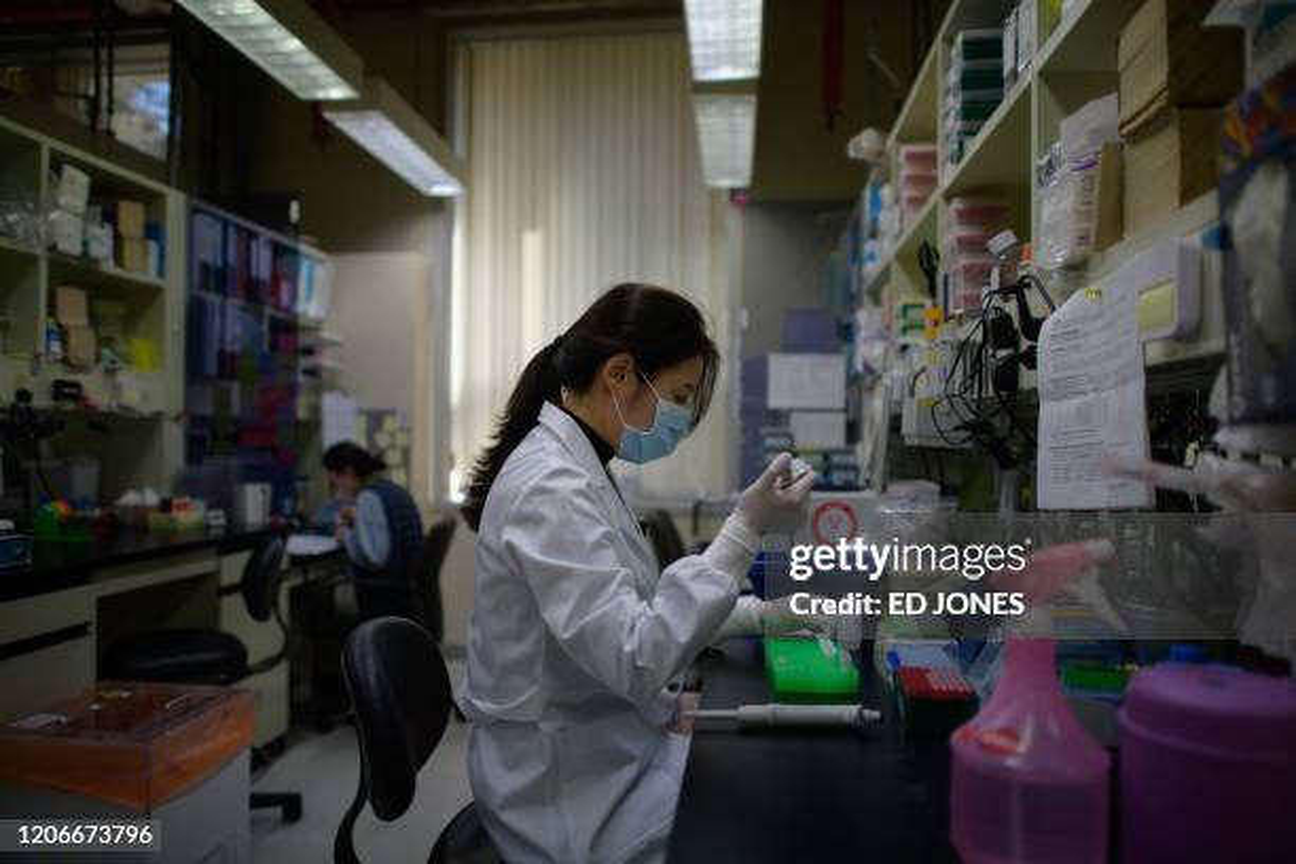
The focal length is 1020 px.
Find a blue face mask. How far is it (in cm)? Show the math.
Location: (655, 435)
Edges: (617, 454), (685, 407)
Apparent span = √((685 − 617)² + (454 − 407)²) = 83 px
Actual span ≈ 11.8 cm
Distance = focal length × actual span ÷ apparent span = 1020 × 11.8 ÷ 83 = 145.0 cm
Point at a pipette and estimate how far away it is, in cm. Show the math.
Location: (793, 716)
Edges: (682, 712), (879, 716)
Apparent span = √((879 − 682)² + (716 − 712)²) = 197 px
Actual span ≈ 23.0 cm
Distance = focal length × actual span ÷ apparent span = 1020 × 23.0 ÷ 197 = 119.1 cm
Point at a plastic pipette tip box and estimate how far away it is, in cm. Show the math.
Location: (810, 672)
Edges: (765, 659), (858, 687)
Apparent span = √((858 − 765)² + (687 − 659)²) = 97 px
Actual span ≈ 12.0 cm
Distance = focal length × actual span ÷ apparent span = 1020 × 12.0 ÷ 97 = 126.2 cm
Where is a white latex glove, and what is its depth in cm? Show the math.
Location: (761, 517)
Edges: (716, 568), (812, 471)
Apparent span = √((812 − 716)² + (568 − 471)²) = 136 px
Actual span ≈ 16.7 cm
Distance = focal length × actual span ÷ apparent span = 1020 × 16.7 ÷ 136 = 125.2 cm
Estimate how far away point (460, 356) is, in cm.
412.1
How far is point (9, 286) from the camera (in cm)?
251.6
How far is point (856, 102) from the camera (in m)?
3.850
